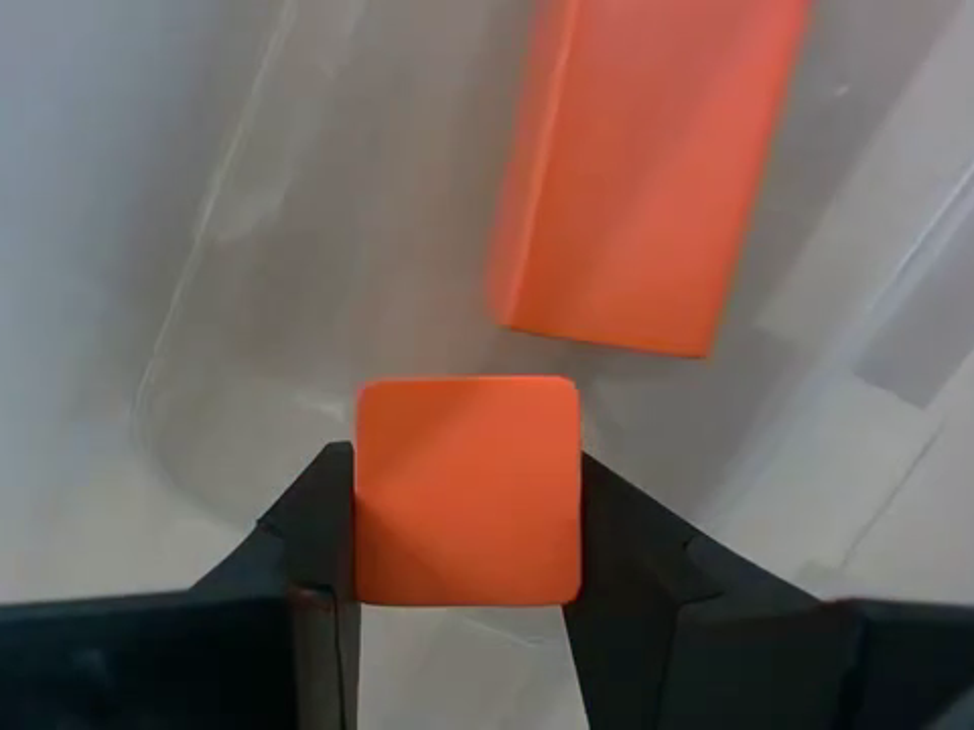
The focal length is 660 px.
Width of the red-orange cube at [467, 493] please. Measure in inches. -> Around 1.2 in across.
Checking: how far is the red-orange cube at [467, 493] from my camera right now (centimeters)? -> It's roughly 8.5 cm from the lens.
